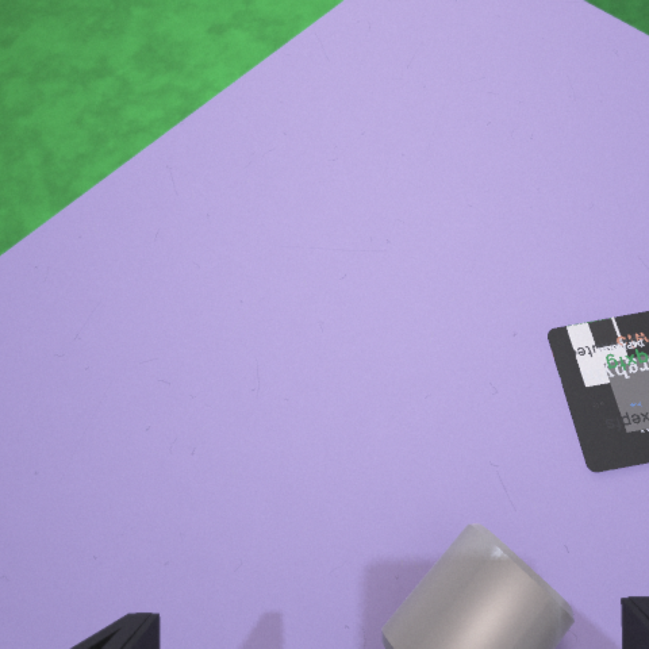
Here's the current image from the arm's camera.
lateral/vertical alignment correction for pixel <281, 180>
Give it in centimeters. Digits only. Count right and down as positive.
Answer:
(-4.7, -12.0)
Distance of the plug from the gripper fingertips in centimeters? Digits only.
Answer:
6.7
How far must the jaws travel forward to reach the level of pixel <281, 180> in centimeters? Digits only.
Answer:
15.0
